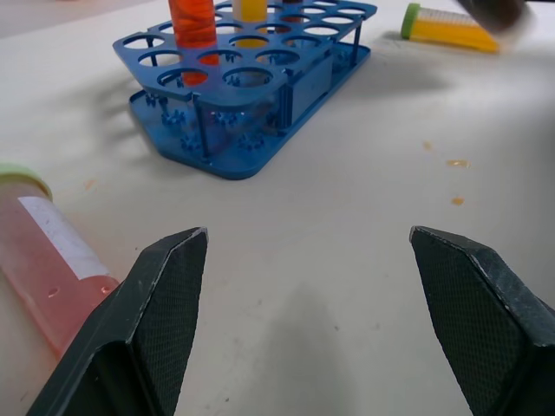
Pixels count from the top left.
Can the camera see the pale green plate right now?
no
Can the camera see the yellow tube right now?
yes
